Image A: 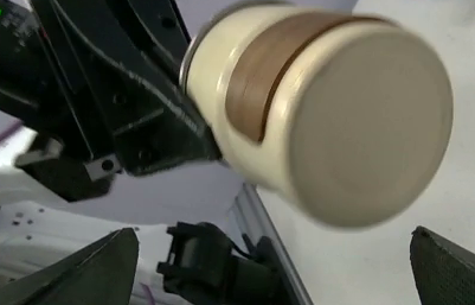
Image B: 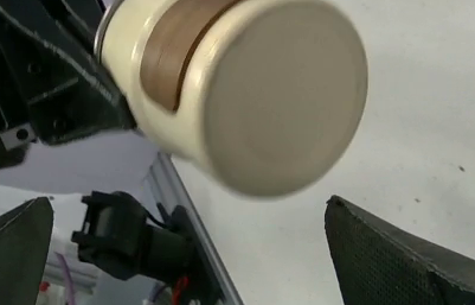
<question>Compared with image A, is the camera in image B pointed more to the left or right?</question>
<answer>Right.</answer>
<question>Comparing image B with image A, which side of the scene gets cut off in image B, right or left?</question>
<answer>Left.</answer>
